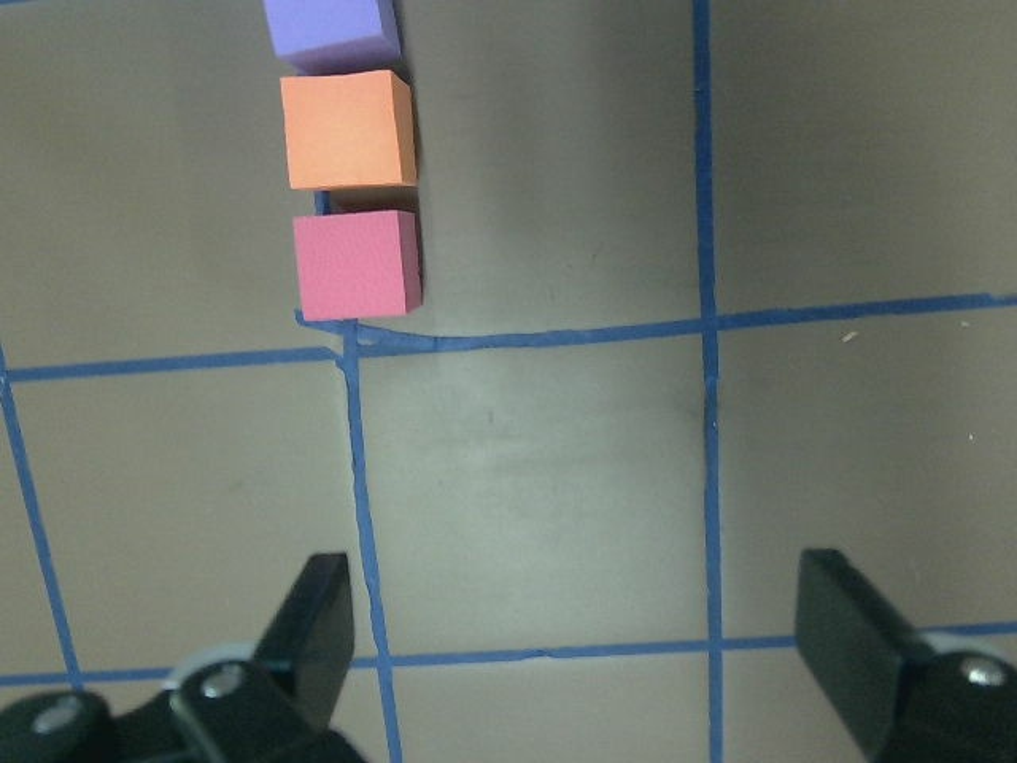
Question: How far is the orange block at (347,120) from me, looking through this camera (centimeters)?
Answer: About 41.7 cm from the camera.

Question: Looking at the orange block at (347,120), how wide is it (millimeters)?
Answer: Something like 71 mm.

